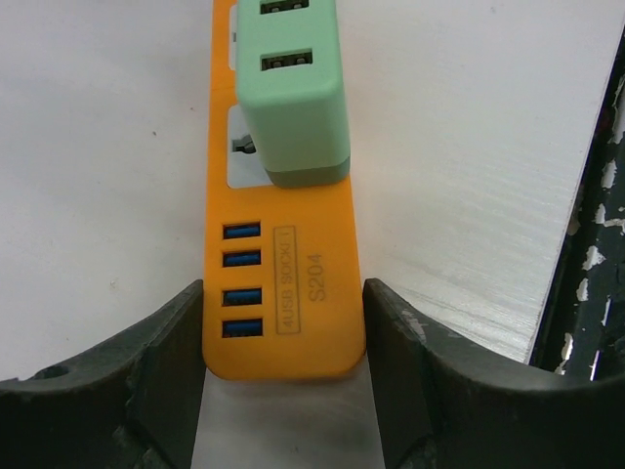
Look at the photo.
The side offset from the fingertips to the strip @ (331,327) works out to 12 mm right.
